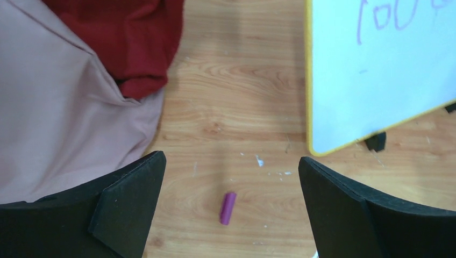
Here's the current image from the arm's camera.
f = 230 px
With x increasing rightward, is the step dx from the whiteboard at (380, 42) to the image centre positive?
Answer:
no
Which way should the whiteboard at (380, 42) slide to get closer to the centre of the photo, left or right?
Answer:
left
